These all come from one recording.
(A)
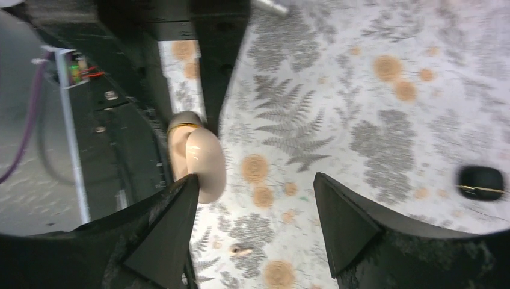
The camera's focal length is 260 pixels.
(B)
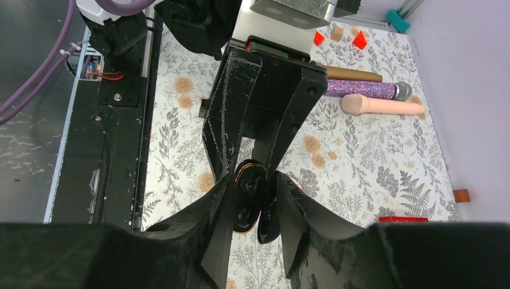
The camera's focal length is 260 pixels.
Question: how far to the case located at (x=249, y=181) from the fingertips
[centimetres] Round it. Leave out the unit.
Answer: 3

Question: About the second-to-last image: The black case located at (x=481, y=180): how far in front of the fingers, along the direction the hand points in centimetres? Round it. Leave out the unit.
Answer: 9

